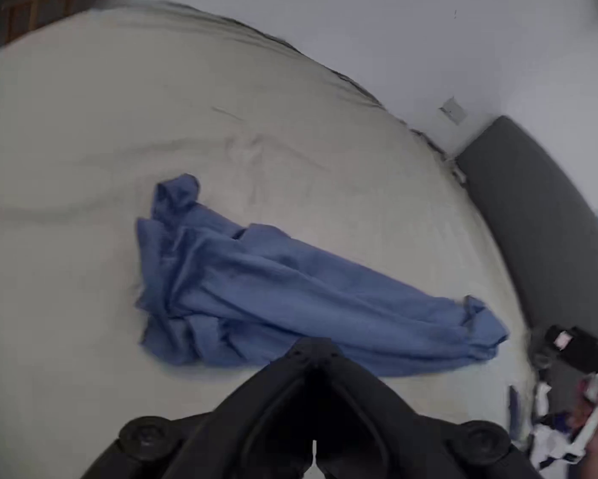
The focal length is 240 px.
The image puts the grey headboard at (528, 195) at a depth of 75.9 cm.
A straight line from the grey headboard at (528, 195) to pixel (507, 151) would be 31.0 cm long.
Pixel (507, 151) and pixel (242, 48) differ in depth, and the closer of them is pixel (242, 48).
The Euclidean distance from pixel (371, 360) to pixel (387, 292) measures 9.2 cm.
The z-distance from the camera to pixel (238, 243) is 20.4 cm.
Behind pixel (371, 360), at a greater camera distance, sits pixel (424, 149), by 78.9 cm.
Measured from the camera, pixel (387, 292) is 29.4 cm away.
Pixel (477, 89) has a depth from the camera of 91.7 cm.
